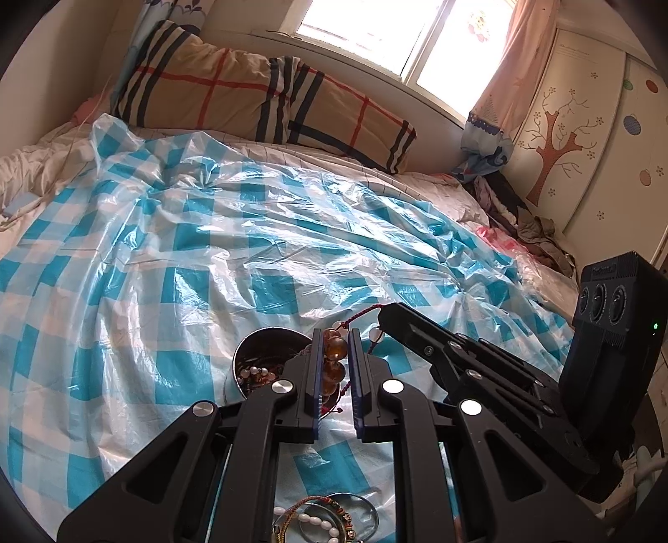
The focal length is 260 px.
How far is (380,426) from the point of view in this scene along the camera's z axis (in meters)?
0.064

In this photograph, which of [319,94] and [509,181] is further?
[509,181]

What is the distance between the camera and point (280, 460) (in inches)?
6.75

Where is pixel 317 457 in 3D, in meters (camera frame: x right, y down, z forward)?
(-0.012, 0.164, 0.185)

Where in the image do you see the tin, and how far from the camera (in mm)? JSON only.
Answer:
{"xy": [251, 359], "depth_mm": 220}

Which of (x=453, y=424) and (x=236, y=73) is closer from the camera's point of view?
(x=453, y=424)

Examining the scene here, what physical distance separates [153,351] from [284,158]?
2.162ft

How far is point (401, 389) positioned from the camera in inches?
2.96

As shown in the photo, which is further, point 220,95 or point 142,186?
point 220,95

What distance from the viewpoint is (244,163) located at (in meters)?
0.620

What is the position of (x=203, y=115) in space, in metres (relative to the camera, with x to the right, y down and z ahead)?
(-0.401, -0.488, 0.618)

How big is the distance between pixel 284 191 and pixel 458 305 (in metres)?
0.435

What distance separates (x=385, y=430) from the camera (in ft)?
0.211

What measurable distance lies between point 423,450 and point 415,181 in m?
1.162

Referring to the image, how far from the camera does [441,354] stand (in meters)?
0.114

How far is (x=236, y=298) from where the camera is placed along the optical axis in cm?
28.2

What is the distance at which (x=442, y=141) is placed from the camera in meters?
1.153

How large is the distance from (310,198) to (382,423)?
578 millimetres
